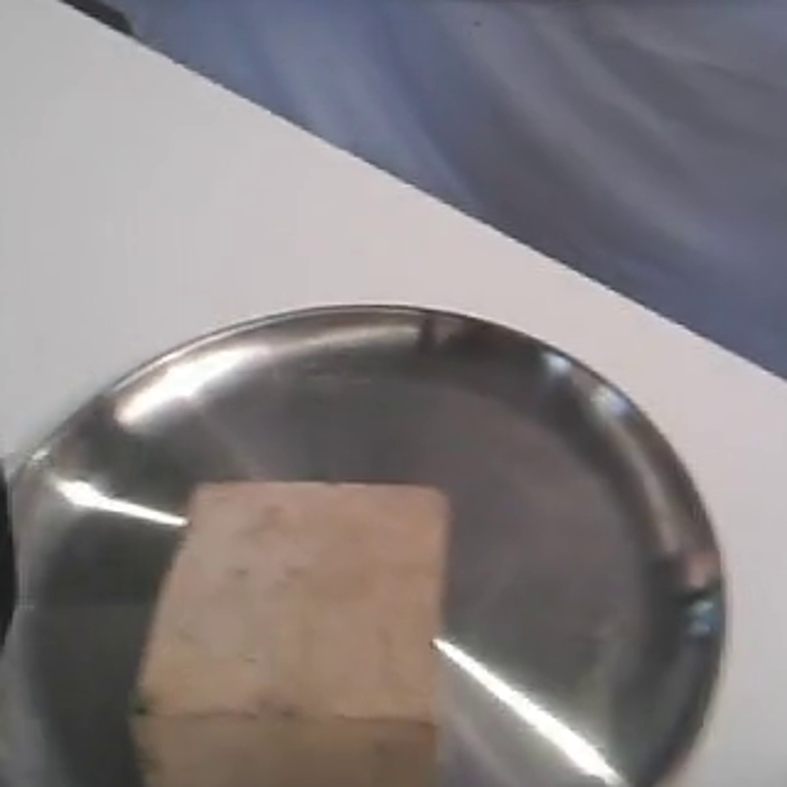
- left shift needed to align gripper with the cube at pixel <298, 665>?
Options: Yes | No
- Yes
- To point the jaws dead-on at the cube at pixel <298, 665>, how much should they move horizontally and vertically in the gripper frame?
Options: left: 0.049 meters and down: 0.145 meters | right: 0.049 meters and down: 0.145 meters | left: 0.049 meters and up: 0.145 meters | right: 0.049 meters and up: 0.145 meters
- left: 0.049 meters and down: 0.145 meters
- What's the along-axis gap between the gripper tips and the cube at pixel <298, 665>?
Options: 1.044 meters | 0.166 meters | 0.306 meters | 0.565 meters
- 0.166 meters
